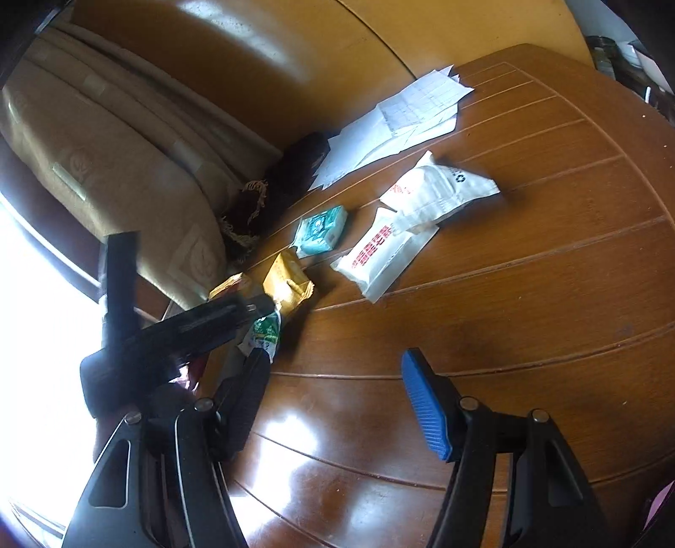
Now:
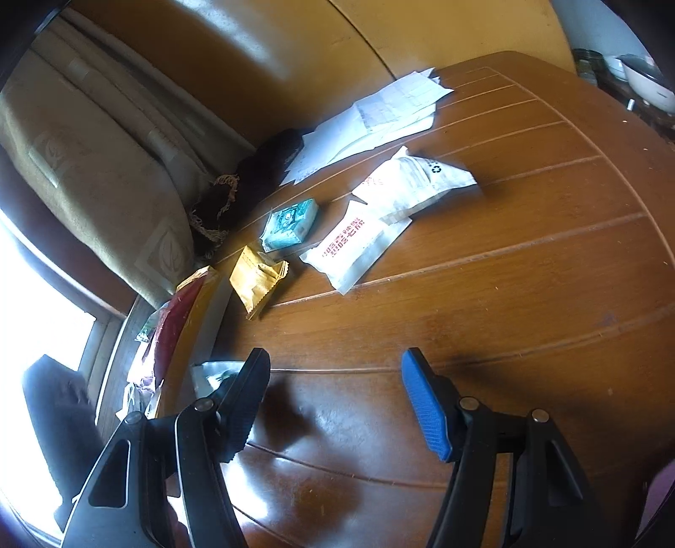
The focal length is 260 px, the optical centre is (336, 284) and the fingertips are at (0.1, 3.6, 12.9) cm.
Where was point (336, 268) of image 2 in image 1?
[365, 277]
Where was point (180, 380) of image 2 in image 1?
[214, 383]
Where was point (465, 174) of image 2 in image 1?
[488, 183]
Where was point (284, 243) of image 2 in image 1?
[315, 250]
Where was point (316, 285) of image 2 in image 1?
[347, 292]
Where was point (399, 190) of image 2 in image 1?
[425, 200]
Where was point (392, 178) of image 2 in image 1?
[417, 188]
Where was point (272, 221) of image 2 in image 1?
[302, 228]
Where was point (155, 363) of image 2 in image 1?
[189, 368]
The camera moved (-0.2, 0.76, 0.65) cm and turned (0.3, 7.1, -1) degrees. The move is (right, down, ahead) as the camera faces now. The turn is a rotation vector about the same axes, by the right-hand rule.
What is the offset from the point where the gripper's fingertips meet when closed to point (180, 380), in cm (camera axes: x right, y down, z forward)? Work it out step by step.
Match in image 1: (214, 383)
Lens distortion: too large to triangulate
Estimated depth ≈ 22.5 cm
Right of the camera ≈ -16.5 cm
Down from the camera ≈ 10.2 cm
From the fingertips = (right, down, depth) − fingertips = (-16.5, 10.2, 22.5) − (0.1, 3.6, 12.9) = (-16.6, 6.6, 9.6) cm
Is that point where the fingertips would close? no
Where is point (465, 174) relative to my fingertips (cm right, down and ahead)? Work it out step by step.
Match in image 1: (488, 183)
Lens distortion: significant, but it mostly cancels in the depth
Corrected for the turn = (488, 183) rotated by (-0.3, -7.1, 1) degrees = (449, 193)
Shift in y = 193 − 174 = 19 px
Pixels from centre = 193 − 284 = -91 px
Depth = (focal length × move down − pixels from centre × move ahead) / shift = (260 × 0.76 − (-91) × 0.65) / 19 = (197.6 − (-59.15)) / 19 = 256.75 / 19 = 13.5 cm
Right of the camera ≈ 7.9 cm
Down from the camera ≈ -6.7 cm
From the fingertips = (right, down, depth) − fingertips = (7.9, -6.7, 13.5) − (0.1, 3.6, 12.9) = (7.8, -10.3, 0.6) cm
Is that point where the fingertips would close? no
